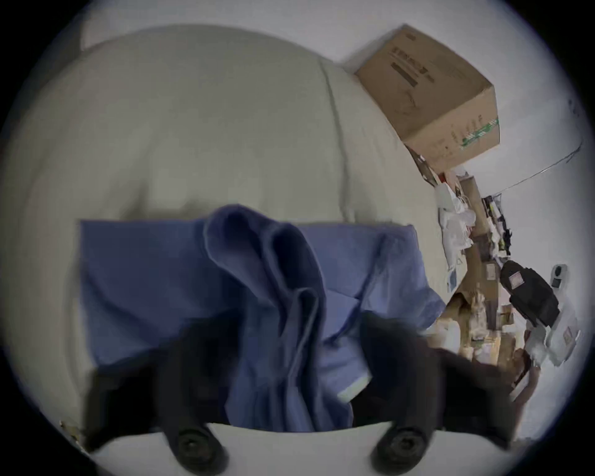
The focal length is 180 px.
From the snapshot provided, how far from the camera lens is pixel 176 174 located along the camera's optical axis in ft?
0.38

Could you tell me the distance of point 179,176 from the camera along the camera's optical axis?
0.385 ft

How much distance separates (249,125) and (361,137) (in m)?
0.23

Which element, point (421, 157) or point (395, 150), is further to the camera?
point (421, 157)

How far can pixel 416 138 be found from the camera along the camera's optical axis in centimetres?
51.8

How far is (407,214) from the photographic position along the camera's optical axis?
310 millimetres

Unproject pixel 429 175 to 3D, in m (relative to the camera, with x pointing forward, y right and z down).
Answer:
(0.562, 0.541, -0.261)

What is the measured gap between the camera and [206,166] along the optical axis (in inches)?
5.16

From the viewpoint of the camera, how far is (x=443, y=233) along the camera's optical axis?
0.46 meters

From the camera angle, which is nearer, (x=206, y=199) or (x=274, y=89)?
(x=206, y=199)

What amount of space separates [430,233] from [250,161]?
1.515 feet

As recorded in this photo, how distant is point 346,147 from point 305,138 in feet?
0.27

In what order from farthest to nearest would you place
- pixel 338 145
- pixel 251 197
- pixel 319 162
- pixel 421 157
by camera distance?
pixel 421 157
pixel 338 145
pixel 319 162
pixel 251 197

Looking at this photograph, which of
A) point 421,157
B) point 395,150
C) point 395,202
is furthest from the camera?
point 421,157

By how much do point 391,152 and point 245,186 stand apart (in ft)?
1.26

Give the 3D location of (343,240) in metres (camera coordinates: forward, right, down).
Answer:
(0.179, 0.048, 0.002)

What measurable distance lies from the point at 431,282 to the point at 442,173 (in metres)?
0.86

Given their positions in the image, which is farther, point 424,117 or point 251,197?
point 424,117

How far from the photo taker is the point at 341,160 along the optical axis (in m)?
0.23

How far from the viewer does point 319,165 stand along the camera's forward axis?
20.2cm

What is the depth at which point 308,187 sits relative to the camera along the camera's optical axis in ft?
0.60

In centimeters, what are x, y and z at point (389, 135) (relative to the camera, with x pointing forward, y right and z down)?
(40.2, 26.0, -29.4)

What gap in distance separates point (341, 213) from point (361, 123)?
10.66 inches
